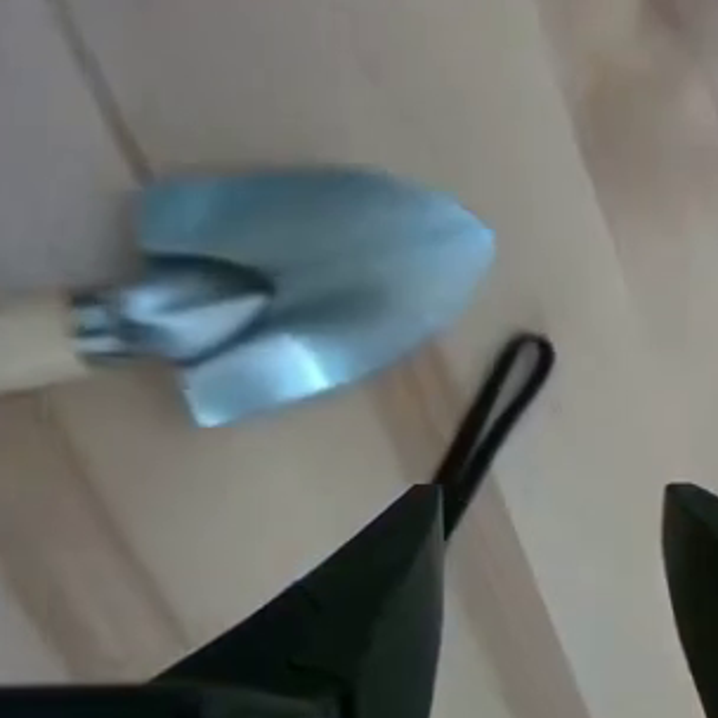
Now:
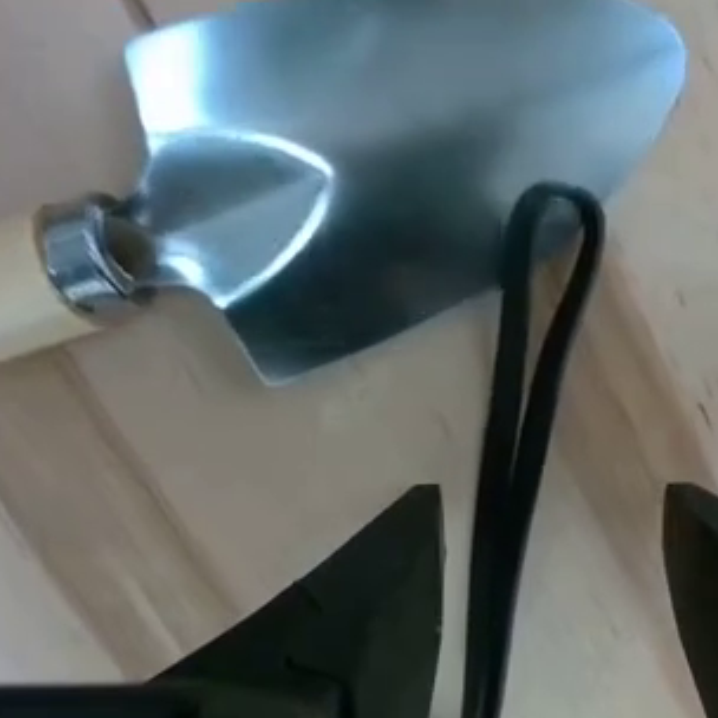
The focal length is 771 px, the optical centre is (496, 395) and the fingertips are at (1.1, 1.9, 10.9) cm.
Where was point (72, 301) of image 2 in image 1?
[78, 353]
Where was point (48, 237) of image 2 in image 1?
[73, 307]
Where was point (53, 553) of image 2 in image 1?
[8, 562]
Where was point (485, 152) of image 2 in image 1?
[375, 278]
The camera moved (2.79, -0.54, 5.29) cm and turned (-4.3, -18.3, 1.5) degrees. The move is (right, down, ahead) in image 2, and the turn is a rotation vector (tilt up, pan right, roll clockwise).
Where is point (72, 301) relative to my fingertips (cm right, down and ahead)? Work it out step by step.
In image 1: (78, 353)
Lens distortion: small
With the camera's turn undone = (78, 353) rotated by (4.3, 18.3, -1.5) degrees = (355, 309)
Shift in x = 355 − 72 = 283 px
Pixels from centre = 355 − 496 = -141 px
Depth = (focal length × move right − pixels from centre × move ahead) ÷ shift = (771 × 2.79 − (-141) × 5.29) ÷ 283 = (2151.09 − (-745.89)) ÷ 283 = 2896.98 ÷ 283 = 10.2 cm
Right of the camera = (x − centre x) × depth ÷ focal length = (72 − 496) × 10.2 ÷ 771 = -5.6 cm
Down from the camera = (y − centre y) × depth ÷ focal length = (301 − 395) × 10.2 ÷ 771 = -1.2 cm
Offset = (right, down, depth) − fingertips = (-5.6, -1.2, 10.2) − (1.1, 1.9, 10.9) = (-6.7, -3.1, -0.7) cm
Between the fingers? no
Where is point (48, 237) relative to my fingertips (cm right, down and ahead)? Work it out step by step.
In image 1: (73, 307)
Lens distortion: small
With the camera's turn undone = (73, 307) rotated by (4.3, 18.3, -1.5) degrees = (349, 267)
Shift in x = 349 − 48 = 301 px
Pixels from centre = 349 − 496 = -147 px
Depth = (focal length × move right − pixels from centre × move ahead) ÷ shift = (771 × 2.79 − (-147) × 5.29) ÷ 301 = (2151.09 − (-777.63)) ÷ 301 = 2928.72 ÷ 301 = 9.7 cm
Right of the camera = (x − centre x) × depth ÷ focal length = (48 − 496) × 9.7 ÷ 771 = -5.6 cm
Down from the camera = (y − centre y) × depth ÷ focal length = (237 − 395) × 9.7 ÷ 771 = -2.0 cm
Offset = (right, down, depth) − fingertips = (-5.6, -2.0, 9.7) − (1.1, 1.9, 10.9) = (-6.7, -3.9, -1.2) cm
Between the fingers? no
